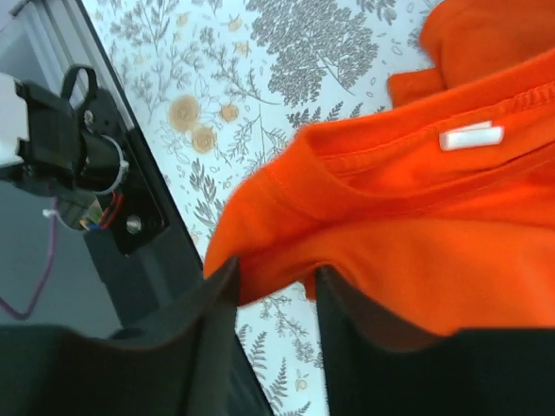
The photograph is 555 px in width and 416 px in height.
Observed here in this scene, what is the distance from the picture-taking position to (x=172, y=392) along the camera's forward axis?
0.192 ft

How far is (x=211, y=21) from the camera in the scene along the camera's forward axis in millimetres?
397

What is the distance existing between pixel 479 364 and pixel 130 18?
510mm

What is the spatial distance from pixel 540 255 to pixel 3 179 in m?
0.40

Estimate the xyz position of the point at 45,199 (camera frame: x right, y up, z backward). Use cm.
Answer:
(-29.4, 1.1, -46.8)

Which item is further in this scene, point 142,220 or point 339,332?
point 142,220

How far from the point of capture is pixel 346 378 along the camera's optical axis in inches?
3.06

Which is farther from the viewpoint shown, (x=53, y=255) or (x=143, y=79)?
(x=53, y=255)

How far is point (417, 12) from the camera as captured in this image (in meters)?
0.32

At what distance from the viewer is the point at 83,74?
0.45 metres

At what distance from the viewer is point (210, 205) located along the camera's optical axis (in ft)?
1.24

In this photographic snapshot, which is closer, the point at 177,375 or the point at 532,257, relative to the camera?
the point at 177,375

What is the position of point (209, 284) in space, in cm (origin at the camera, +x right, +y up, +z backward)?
(-2.0, -2.3, -11.0)

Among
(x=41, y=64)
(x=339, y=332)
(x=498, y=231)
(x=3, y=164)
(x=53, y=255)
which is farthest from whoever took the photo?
(x=41, y=64)

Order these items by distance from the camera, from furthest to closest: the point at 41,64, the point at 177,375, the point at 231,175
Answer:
the point at 41,64
the point at 231,175
the point at 177,375

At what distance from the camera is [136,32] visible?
1.429 feet

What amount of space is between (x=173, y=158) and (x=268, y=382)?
24.7cm

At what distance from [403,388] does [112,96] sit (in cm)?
47.0

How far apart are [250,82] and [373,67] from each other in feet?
0.39

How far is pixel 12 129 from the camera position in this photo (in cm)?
27.6

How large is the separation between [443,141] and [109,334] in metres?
0.39

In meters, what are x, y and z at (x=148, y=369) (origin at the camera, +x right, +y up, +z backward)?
(-0.017, -0.021, -0.049)

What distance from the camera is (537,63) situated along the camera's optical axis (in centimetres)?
20.4
